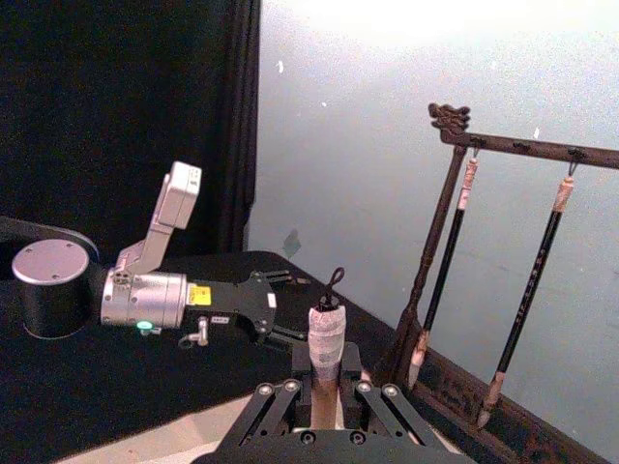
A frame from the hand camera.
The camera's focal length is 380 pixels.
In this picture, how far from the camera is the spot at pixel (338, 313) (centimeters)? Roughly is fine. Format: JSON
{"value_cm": 14}
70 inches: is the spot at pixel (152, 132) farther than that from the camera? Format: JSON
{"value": false}
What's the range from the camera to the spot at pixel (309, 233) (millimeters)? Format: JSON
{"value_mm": 870}
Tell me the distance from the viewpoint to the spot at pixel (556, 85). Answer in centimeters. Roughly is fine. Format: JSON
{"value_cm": 46}
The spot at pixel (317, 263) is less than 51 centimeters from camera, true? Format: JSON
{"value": false}
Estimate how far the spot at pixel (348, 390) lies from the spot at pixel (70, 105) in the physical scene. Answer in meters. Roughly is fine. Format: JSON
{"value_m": 0.87}
